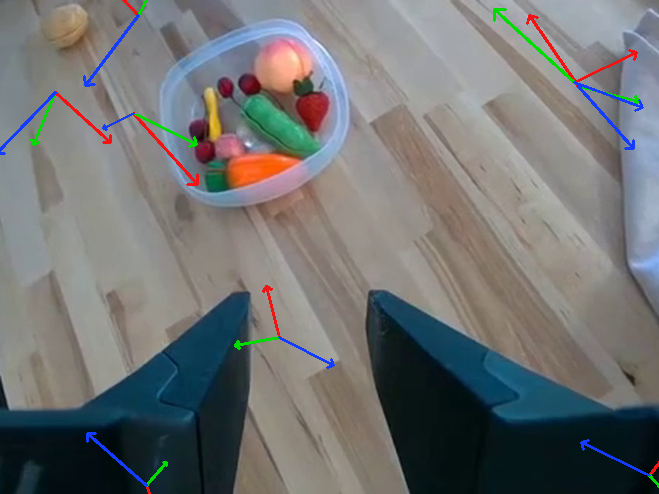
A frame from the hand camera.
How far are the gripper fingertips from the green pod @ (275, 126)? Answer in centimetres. 35.5 cm
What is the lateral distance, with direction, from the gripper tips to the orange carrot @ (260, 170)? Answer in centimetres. left 1.9 cm
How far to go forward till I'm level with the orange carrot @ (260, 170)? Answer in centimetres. 34.0 cm
